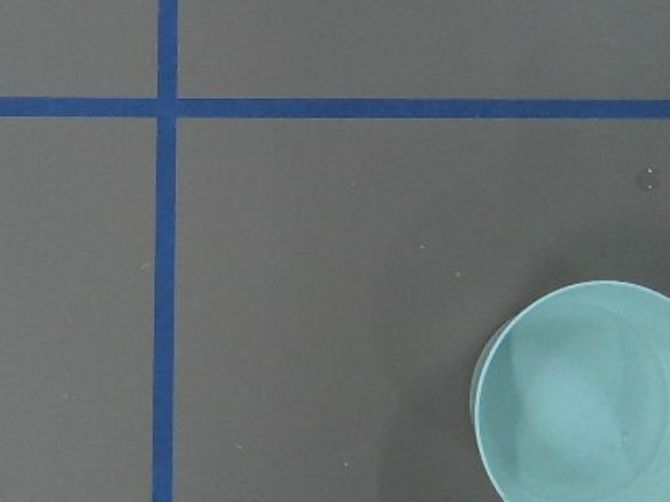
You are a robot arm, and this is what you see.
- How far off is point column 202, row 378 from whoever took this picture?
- 0.381 m
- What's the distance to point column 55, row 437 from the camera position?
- 0.369 m
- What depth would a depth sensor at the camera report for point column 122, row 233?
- 0.375 m
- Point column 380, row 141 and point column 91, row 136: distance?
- 0.148 m
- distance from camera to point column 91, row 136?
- 0.373 m
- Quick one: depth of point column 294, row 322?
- 0.388 m
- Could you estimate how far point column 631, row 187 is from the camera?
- 0.417 m
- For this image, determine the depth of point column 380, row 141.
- 0.396 m
